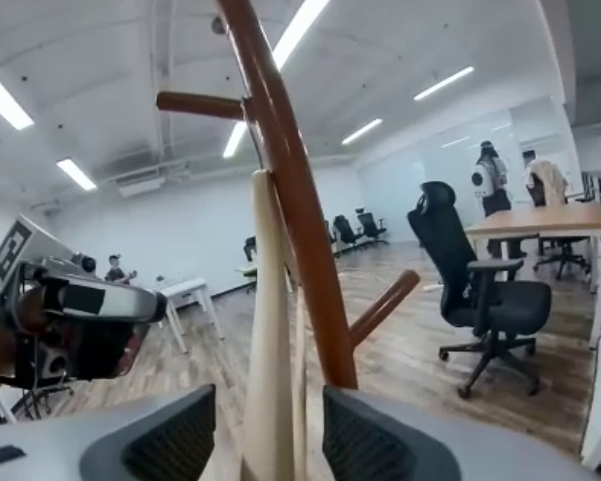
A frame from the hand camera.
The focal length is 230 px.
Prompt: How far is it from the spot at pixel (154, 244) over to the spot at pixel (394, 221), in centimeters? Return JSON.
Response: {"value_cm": 583.8}

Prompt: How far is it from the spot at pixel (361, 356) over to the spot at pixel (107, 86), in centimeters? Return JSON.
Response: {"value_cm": 391.4}

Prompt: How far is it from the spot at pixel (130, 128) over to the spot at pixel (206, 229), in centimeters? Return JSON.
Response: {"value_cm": 250.9}

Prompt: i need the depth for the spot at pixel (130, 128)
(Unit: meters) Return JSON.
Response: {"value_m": 2.890}

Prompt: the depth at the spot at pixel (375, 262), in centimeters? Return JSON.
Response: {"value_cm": 454.0}

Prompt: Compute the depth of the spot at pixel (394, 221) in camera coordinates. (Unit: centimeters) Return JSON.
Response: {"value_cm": 602.2}

